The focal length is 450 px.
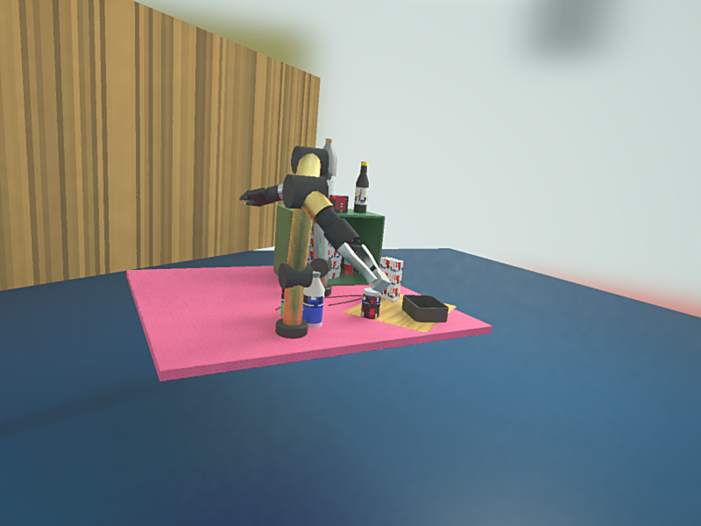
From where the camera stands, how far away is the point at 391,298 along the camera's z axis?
1.81 metres

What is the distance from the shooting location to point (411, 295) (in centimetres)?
173.8

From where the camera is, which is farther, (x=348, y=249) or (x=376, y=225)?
(x=376, y=225)

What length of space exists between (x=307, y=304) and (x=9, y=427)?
146.0 cm

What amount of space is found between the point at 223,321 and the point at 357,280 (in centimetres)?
79.7

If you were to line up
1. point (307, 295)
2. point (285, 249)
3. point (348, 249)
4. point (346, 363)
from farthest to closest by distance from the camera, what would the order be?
point (346, 363) > point (285, 249) > point (307, 295) > point (348, 249)

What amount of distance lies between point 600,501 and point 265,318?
4.829ft

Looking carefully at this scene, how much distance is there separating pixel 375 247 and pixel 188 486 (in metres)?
1.21

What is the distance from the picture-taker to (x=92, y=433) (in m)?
1.87

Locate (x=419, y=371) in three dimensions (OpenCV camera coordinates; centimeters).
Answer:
(42.2, 66.5, 275.8)

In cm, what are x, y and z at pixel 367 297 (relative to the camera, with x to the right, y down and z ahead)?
(5.9, 12.0, 155.6)

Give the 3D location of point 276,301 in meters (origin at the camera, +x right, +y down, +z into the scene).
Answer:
(-0.278, 0.143, 1.686)

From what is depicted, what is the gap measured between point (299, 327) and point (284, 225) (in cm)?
74.4

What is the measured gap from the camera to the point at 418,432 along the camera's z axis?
82.41 inches

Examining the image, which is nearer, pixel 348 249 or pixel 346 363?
pixel 348 249

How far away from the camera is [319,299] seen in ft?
4.67

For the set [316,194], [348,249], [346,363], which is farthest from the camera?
[346,363]

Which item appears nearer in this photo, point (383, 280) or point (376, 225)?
point (383, 280)

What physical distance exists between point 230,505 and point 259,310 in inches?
26.66

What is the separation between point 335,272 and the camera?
2.08m

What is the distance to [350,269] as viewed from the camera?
7.162ft

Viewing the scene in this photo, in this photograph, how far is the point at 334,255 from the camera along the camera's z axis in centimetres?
204.8

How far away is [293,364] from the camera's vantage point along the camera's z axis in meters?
2.70
